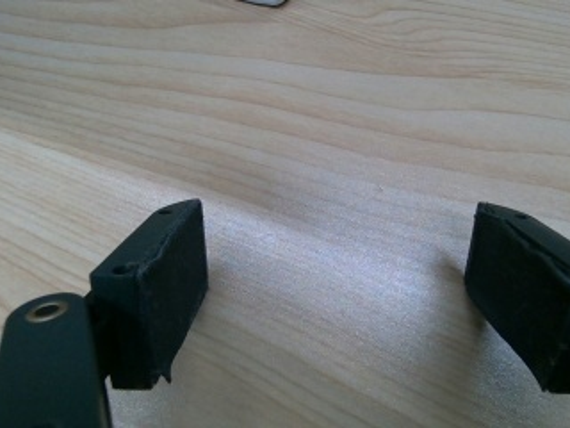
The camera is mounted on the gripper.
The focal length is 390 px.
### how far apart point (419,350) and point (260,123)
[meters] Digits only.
0.084

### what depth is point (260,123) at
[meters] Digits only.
0.131

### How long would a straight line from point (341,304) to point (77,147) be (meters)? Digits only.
0.098

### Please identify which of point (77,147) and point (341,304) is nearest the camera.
point (341,304)

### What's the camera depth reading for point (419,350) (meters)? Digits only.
0.095

